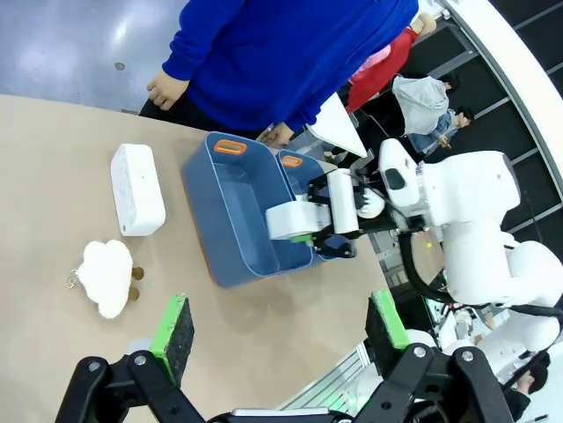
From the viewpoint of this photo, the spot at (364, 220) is 0.43 meters away.
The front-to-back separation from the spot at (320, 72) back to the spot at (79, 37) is 0.72 meters.
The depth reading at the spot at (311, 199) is 0.51 meters.
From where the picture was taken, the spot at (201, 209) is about 0.54 meters away.
